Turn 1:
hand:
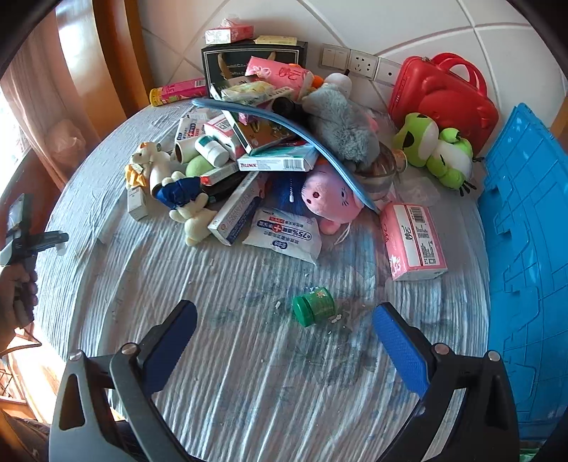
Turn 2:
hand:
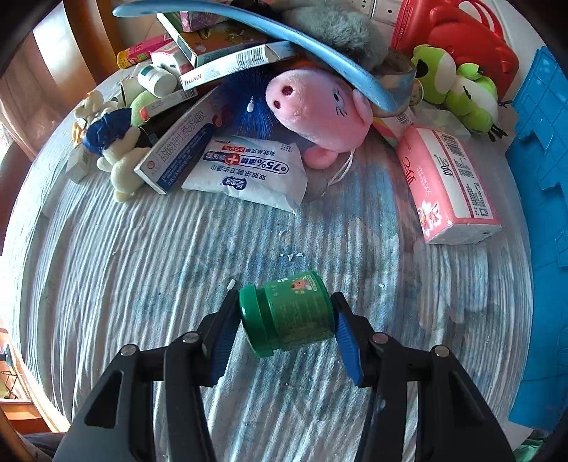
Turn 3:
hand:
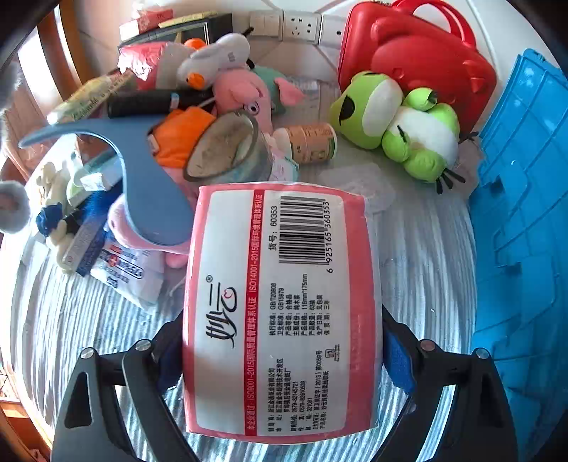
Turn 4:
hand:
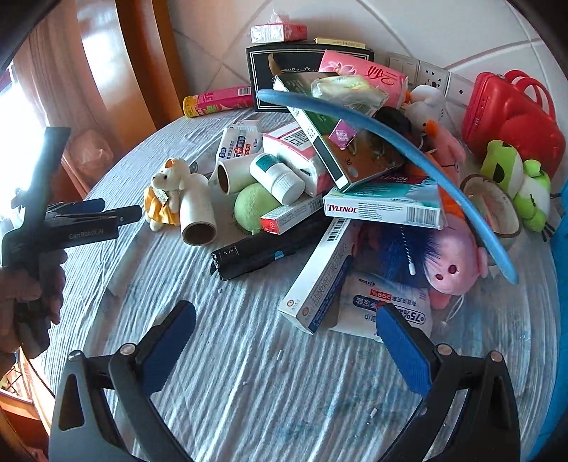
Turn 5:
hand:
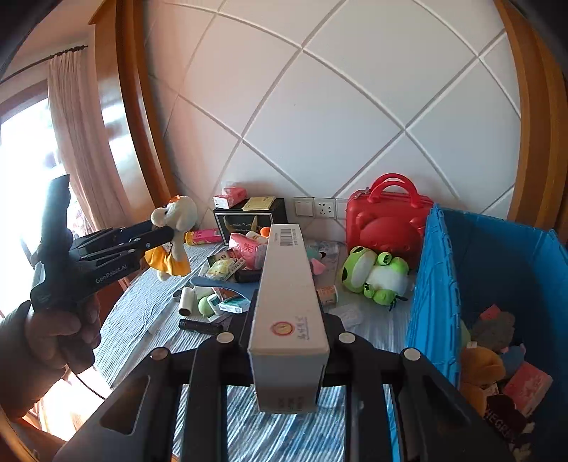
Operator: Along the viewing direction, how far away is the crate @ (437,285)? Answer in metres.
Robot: 0.257
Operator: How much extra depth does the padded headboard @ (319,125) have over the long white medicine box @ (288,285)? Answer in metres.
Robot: 0.562
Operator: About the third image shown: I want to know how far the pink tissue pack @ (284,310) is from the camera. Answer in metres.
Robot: 0.083
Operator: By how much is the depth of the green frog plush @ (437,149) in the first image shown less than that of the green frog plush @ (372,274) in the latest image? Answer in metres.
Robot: 0.206
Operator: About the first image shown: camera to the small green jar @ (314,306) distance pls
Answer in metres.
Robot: 0.250
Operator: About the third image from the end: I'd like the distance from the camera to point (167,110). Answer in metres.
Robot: 0.208
